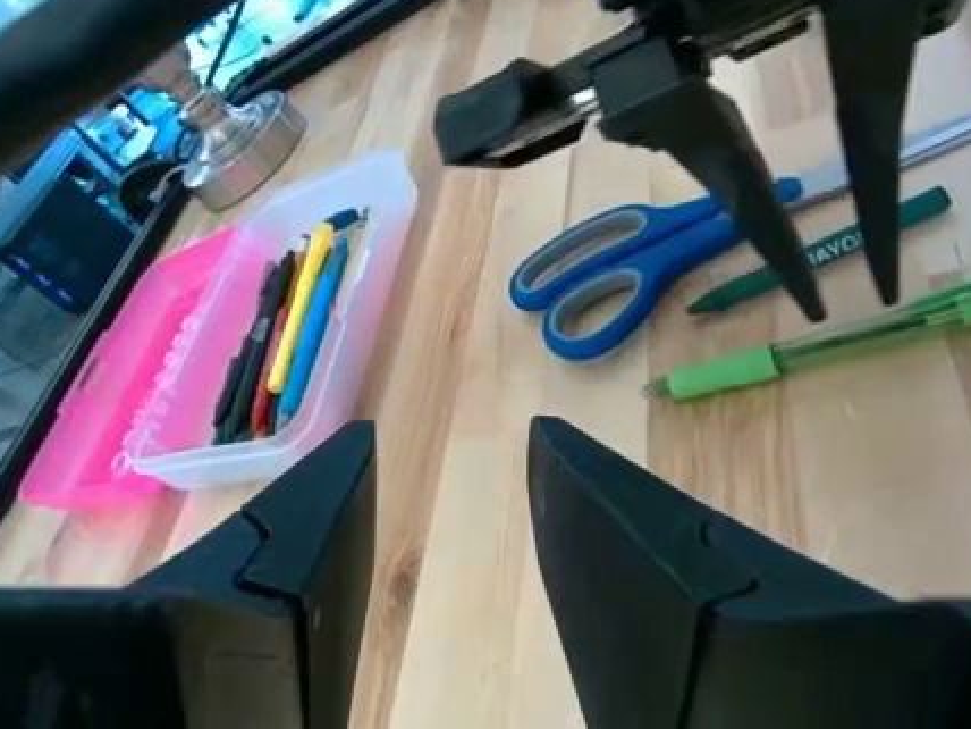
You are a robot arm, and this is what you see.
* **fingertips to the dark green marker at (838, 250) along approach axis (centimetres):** 15.2
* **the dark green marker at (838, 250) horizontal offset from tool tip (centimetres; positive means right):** 14.6
